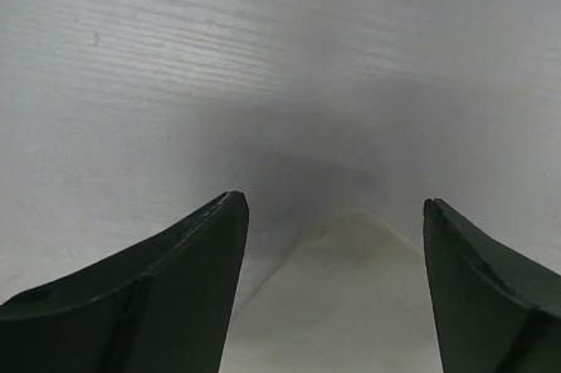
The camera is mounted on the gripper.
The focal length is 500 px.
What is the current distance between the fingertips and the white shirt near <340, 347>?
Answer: 61 millimeters
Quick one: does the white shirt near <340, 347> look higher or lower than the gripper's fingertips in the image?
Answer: lower
